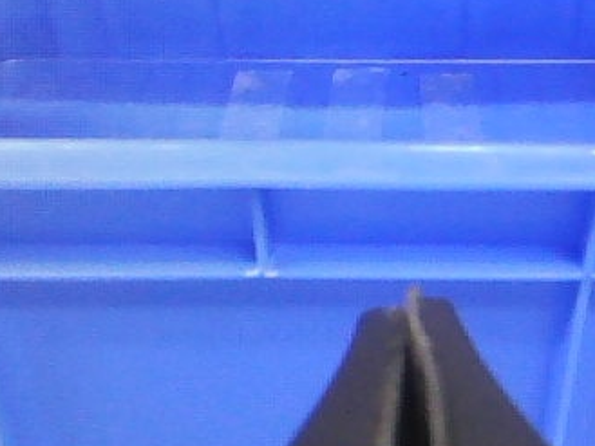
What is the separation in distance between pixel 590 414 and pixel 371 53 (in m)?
0.295

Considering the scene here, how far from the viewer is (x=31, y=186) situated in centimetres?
17.0

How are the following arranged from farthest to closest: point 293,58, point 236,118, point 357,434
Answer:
1. point 293,58
2. point 236,118
3. point 357,434

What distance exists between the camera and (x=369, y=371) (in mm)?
96

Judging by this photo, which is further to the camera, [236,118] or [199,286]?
[236,118]

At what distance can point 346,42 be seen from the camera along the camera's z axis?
0.464 meters

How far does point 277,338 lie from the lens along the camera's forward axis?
0.652 feet

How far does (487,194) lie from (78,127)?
316 millimetres

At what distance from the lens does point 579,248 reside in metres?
0.173

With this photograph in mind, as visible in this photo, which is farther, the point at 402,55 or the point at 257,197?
the point at 402,55

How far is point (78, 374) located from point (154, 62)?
30.0cm

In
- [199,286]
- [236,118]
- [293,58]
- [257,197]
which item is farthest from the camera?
[293,58]

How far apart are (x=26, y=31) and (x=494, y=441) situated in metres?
0.450

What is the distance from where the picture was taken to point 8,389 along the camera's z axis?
215 mm

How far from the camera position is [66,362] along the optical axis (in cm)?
20.9

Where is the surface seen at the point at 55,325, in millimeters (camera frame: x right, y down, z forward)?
(-51, 21, 202)

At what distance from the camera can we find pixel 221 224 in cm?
17.7

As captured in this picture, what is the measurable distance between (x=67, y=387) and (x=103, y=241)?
0.047 meters

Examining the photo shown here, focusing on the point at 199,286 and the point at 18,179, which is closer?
the point at 18,179

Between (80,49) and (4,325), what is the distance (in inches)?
12.24

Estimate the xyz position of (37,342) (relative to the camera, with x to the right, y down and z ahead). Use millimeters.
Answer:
(-56, 25, 206)

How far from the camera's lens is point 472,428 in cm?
8.4

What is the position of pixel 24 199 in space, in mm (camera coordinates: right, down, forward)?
(-51, -5, 177)
